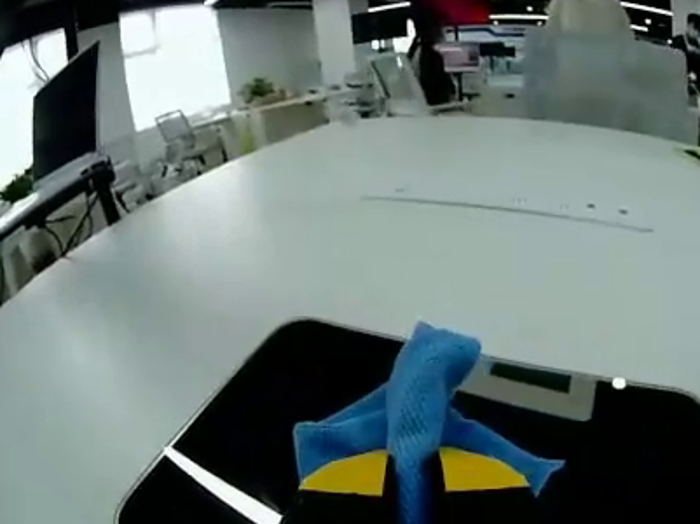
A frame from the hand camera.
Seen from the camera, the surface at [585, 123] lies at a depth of 74 centimetres.
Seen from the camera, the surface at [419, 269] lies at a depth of 25 centimetres.
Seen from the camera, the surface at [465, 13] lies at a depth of 217 centimetres.
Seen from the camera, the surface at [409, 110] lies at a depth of 201 centimetres.
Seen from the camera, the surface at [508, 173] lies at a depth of 41 centimetres.
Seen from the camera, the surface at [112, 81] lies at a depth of 357 centimetres.
